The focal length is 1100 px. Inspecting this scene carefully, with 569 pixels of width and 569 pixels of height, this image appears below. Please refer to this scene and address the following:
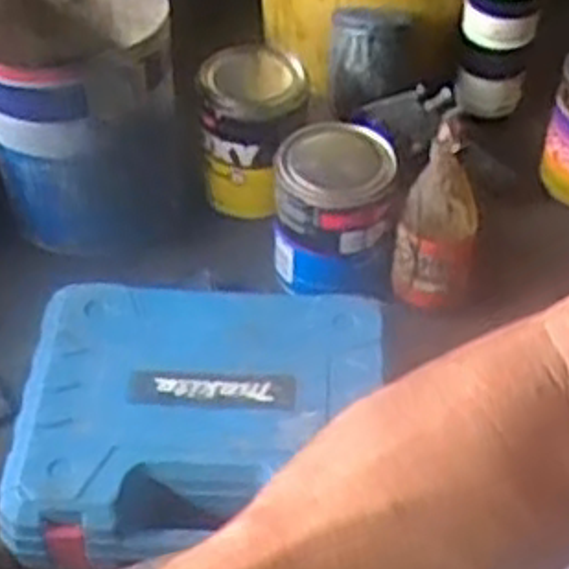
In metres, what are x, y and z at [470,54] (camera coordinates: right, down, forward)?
(0.175, -0.214, 1.058)

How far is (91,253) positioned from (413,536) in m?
0.72

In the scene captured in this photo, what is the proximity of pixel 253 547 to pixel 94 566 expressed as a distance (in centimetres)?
47.2

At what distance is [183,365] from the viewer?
0.81 m

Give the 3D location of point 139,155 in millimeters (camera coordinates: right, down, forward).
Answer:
(-126, -110, 967)

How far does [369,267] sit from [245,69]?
21.0cm

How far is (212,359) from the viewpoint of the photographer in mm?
815

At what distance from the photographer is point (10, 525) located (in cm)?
73.1

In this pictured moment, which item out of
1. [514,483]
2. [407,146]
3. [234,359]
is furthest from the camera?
[407,146]

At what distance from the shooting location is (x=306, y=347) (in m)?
0.82

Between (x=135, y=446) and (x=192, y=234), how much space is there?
32.8 centimetres

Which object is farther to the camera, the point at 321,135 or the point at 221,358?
the point at 321,135

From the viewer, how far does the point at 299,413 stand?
77.7 cm

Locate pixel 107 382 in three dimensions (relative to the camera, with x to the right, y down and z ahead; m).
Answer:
(-0.130, 0.072, 0.803)

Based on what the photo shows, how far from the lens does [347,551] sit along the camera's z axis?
0.30 meters

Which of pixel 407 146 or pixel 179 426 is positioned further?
pixel 407 146

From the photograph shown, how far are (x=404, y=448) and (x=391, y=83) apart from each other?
77.7cm

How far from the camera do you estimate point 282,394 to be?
791 millimetres

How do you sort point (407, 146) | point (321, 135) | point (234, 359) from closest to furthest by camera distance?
1. point (234, 359)
2. point (321, 135)
3. point (407, 146)

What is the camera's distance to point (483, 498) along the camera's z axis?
1.060ft

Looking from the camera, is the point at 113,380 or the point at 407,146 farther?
the point at 407,146

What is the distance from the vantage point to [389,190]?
902 millimetres

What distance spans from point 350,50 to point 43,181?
30.2 cm
